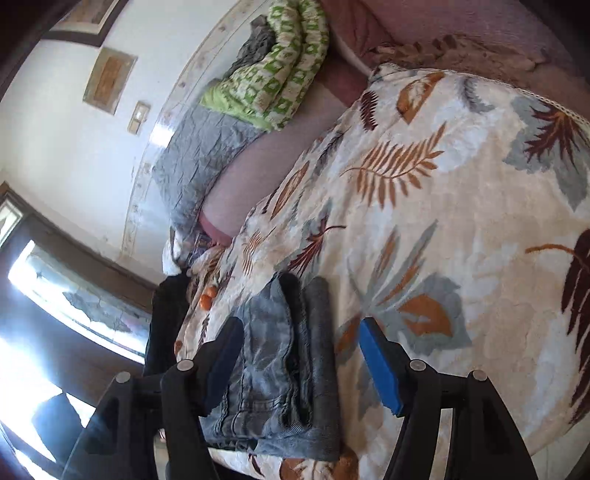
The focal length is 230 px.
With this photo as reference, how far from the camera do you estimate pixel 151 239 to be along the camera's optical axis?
3.986 feet

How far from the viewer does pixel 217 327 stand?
50.3 centimetres

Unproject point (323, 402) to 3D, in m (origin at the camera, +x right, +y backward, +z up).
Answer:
(0.020, -0.159, -0.116)

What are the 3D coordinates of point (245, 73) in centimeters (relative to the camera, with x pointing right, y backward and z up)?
(-13.6, -42.1, 47.8)

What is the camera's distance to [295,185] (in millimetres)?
507

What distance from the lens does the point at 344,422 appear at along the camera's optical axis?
0.491 ft

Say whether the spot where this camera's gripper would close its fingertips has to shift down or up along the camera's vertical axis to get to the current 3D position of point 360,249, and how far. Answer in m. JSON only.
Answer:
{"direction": "up", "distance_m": 0.048}

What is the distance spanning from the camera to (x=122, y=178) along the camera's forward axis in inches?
35.20

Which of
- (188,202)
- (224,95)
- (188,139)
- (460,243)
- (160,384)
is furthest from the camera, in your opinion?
(188,202)

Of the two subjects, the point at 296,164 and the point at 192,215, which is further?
the point at 192,215

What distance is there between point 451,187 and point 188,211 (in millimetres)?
841

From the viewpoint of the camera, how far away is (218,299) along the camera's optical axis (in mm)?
592

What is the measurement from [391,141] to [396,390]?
318 millimetres

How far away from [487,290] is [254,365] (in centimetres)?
22.4

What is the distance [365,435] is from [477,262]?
15.1 cm

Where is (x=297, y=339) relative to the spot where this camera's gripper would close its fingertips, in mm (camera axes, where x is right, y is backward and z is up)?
(-2, -79, -39)

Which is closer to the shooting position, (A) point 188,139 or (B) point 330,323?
(B) point 330,323

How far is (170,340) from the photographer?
754 mm

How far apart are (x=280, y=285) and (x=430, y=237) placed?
0.519 feet

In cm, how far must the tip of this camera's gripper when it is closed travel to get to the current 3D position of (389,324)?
8.1

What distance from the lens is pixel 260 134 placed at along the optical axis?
1.896 ft

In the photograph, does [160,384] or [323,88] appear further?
[323,88]

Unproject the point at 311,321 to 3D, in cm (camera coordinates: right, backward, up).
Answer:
(1.3, -21.7, -5.9)

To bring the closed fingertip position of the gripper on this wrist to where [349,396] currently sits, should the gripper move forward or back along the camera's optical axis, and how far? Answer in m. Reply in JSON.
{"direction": "forward", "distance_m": 0.031}

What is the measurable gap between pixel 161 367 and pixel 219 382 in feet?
2.775

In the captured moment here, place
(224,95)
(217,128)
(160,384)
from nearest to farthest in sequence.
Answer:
(160,384) → (224,95) → (217,128)

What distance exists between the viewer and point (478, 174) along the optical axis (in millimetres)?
142
